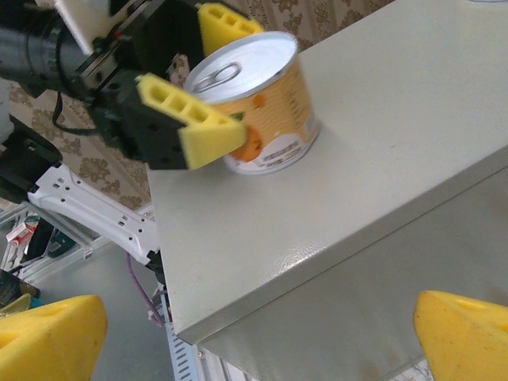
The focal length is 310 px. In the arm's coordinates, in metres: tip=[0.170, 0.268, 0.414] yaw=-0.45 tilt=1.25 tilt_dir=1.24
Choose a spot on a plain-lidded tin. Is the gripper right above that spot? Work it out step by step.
Plain-lidded tin: at (251, 78)
Going straight down, the gripper lands at: (301, 359)
Offset right in the image: about 0.001 m
Offset up in the image: about 0.126 m
Image right, in the arm's axes = (cos(yaw), sin(yaw)) = (cos(-0.45), sin(-0.45)) = (0.900, -0.435)
Image up, in the arm's axes = (-sin(yaw), cos(yaw)) = (0.435, 0.900)
Move = offset right * image right + offset up * image up = 0.001 * (0.900, -0.435) + 0.126 * (0.435, 0.900) = (0.056, 0.113) m
Target = tip + move = (0.170, 0.268) + (0.056, 0.113) = (0.226, 0.381) m
Length of the move = sqrt(0.056^2 + 0.113^2) = 0.126 m
Lined up (within 0.02 m)? 0.126 >= 0.02, so no
